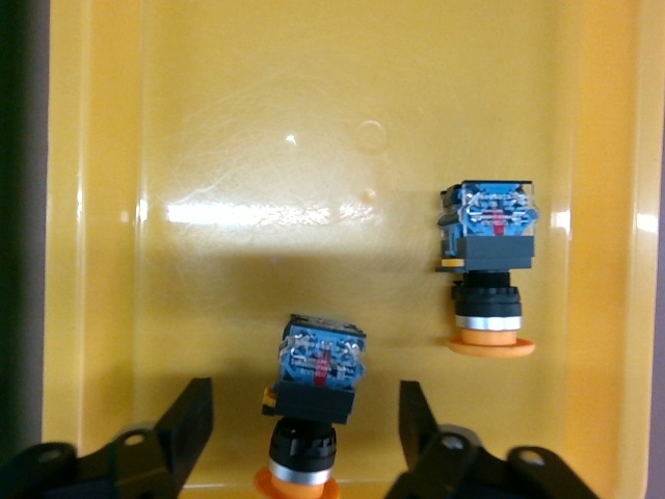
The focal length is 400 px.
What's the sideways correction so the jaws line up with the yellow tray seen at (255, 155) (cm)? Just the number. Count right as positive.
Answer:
-2.7
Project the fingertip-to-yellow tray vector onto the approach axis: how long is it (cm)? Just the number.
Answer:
3.8
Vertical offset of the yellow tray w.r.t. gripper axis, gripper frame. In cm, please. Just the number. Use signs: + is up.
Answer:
10.1
